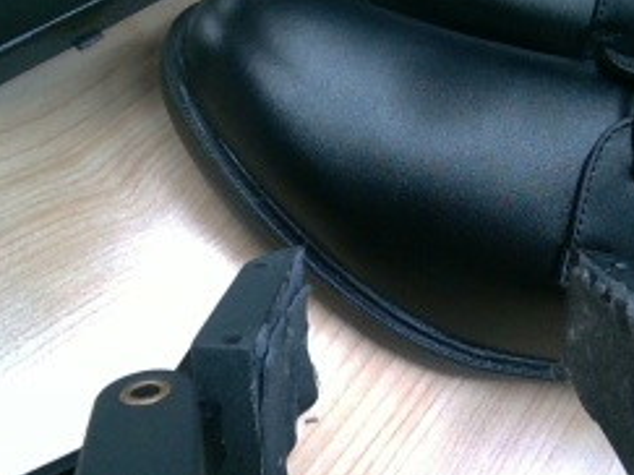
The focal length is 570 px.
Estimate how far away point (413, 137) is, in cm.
15.8
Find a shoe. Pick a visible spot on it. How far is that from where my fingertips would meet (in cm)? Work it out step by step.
Where the fingertips would meet: at (432, 316), depth ≈ 11.2 cm
Shoe: at (439, 155), depth ≈ 15.7 cm
Ahead = object depth - fingertip depth = 15.7 - 11.2 = 4.5 cm
Right of the fingertips ≈ 0.6 cm
Down from the fingertips ≈ -4.2 cm
Straight-line distance = √(ahead² + right² + down²) = √(4.5² + 0.6² + (-4.2)²) = 6.2 cm
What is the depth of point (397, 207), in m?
0.161
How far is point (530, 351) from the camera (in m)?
0.183
